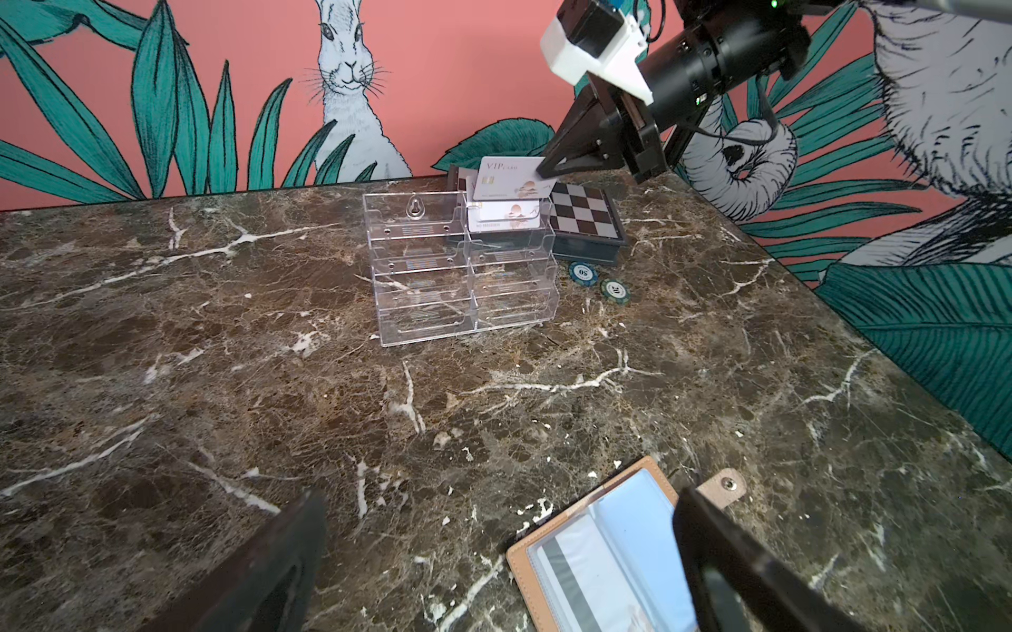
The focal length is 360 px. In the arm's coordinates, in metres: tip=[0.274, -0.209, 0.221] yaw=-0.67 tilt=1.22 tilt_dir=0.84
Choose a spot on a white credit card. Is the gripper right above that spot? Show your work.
White credit card: pixel (507, 174)
Where the gripper would land: (437, 602)
Gap right in the image ≈ 0.029 m
Gap up in the image ≈ 0.302 m
Image right, in the arm's axes = (cos(yaw), sin(yaw)) = (cos(-0.67), sin(-0.67)) = (0.784, -0.621)
Image up, in the arm's axes = (-sin(yaw), cos(yaw)) = (0.621, 0.784)
Move = gap right × image right + gap up × image up = 0.029 × (0.784, -0.621) + 0.302 × (0.621, 0.784) = (0.210, 0.219) m
Goal = tip + move = (0.274, -0.209) + (0.210, 0.219) = (0.484, 0.010) m
Length of the move = √(0.210² + 0.219²) = 0.303 m
Lined up (within 0.02 m)? 0.303 ≥ 0.02, so no
